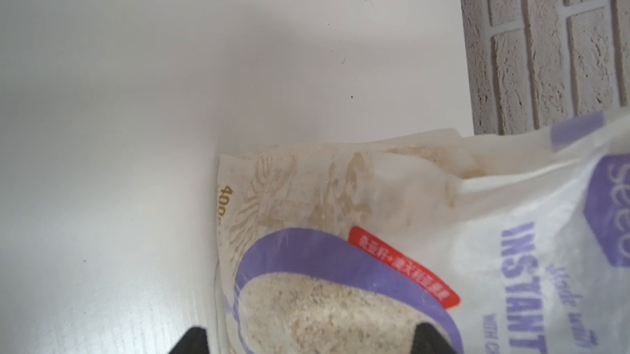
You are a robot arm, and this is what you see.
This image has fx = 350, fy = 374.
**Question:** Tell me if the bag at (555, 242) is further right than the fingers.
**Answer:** yes

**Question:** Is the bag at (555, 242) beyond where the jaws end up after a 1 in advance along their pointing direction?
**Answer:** no

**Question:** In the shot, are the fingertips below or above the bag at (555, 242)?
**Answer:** below

